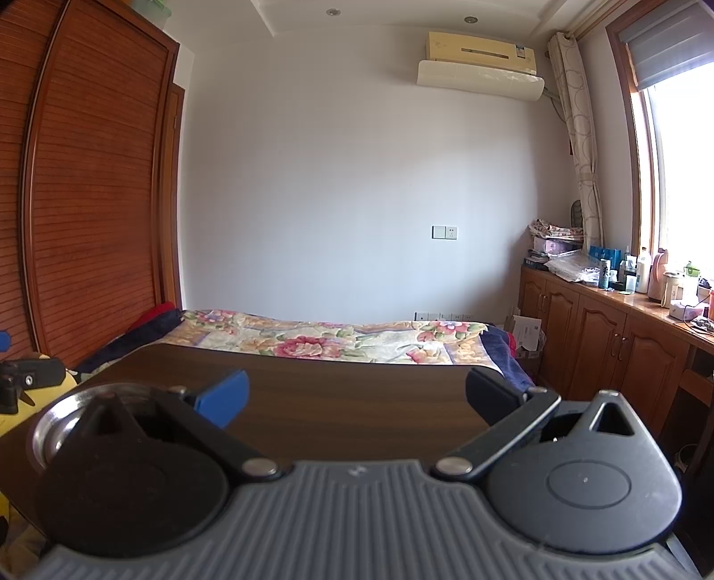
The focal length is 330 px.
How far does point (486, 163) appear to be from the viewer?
2.02 meters

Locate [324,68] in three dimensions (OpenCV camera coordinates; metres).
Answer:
(-0.246, -1.597, 1.940)

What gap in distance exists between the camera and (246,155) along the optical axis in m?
2.11

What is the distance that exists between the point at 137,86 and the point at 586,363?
2.36 metres

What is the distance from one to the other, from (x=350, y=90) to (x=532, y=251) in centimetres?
166.3

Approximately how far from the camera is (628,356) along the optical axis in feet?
3.27

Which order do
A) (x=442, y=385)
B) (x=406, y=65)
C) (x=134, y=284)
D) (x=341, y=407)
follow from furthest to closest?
(x=406, y=65) > (x=134, y=284) > (x=442, y=385) > (x=341, y=407)

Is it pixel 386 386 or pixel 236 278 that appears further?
pixel 236 278

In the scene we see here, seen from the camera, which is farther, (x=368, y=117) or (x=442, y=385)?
(x=368, y=117)

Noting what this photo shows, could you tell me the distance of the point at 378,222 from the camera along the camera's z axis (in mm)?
2159

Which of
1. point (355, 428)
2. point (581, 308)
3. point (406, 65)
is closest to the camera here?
point (355, 428)

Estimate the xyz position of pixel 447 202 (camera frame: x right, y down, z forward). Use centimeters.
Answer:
(59.1, -60.8, 209.6)

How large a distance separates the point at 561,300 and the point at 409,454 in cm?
167.1

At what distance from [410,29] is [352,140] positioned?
40.18 inches

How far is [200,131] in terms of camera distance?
6.824ft

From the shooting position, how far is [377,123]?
2.01 metres

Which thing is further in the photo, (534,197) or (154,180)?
(534,197)

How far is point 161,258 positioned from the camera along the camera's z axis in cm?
129.9

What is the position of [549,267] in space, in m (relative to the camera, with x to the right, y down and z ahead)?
(1.150, -0.162, 1.767)

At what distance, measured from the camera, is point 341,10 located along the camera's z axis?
1.66 meters

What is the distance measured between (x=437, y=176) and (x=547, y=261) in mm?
903

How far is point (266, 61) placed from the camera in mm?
1945

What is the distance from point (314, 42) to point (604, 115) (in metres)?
2.06
